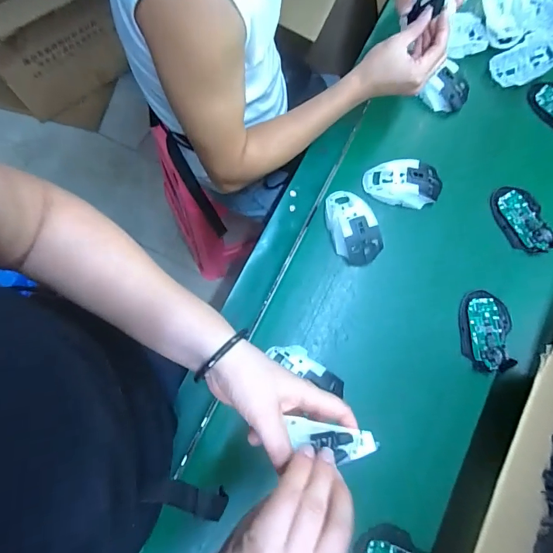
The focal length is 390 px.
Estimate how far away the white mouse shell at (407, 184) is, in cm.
59.0
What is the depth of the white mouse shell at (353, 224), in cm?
57.7
